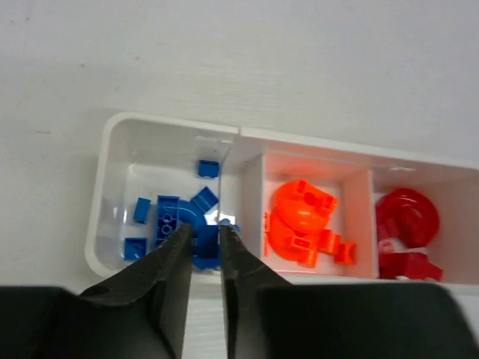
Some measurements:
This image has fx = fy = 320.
required lateral move for the white tray at pixel [150, 154]	left
forward reach from fingertips to the white tray at pixel [150, 154]	9.0 cm
